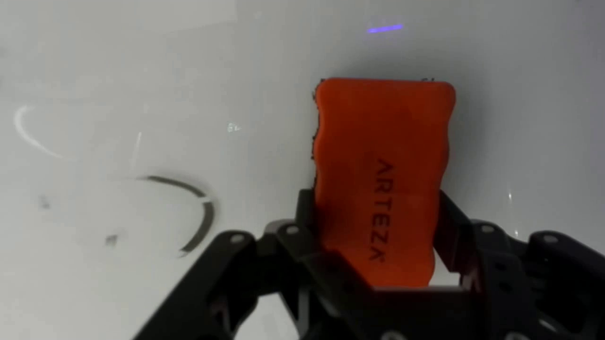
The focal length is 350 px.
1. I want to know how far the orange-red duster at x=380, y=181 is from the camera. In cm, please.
Somewhere near 14.0 centimeters.
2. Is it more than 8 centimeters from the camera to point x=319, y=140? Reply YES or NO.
YES
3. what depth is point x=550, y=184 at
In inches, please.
The depth is 7.2 inches.
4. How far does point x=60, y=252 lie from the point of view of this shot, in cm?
The depth is 15.6 centimeters.
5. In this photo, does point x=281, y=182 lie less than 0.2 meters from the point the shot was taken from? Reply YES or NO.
YES
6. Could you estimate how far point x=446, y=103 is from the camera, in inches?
Around 5.2 inches.
